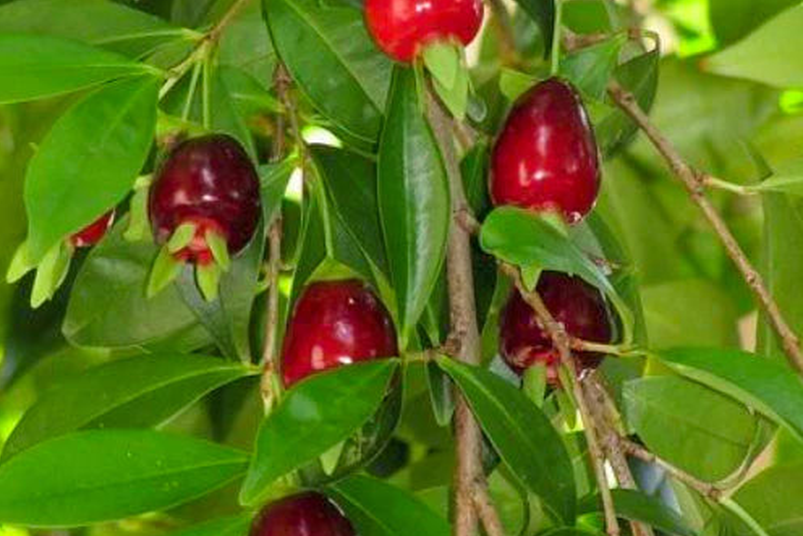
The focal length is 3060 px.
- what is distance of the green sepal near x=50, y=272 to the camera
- The green sepal near x=50, y=272 appears at a camera distance of 0.477 m.
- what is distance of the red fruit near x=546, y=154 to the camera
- The red fruit near x=546, y=154 appears at a camera distance of 0.459 m.
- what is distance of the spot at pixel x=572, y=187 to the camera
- The spot at pixel x=572, y=187 appears at a camera distance of 0.464 m.
